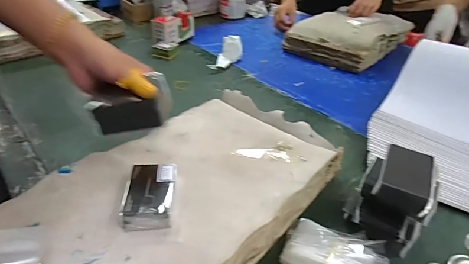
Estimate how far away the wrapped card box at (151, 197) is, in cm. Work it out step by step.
Endpoints: (147, 164), (147, 230)
True size ≈ 8.2 cm
Size in pixels = 230 − 164 = 66 px
Focal length ≈ 330 px
Depth = focal length × true size ÷ size in pixels = 330 × 8.2 ÷ 66 = 41.0 cm
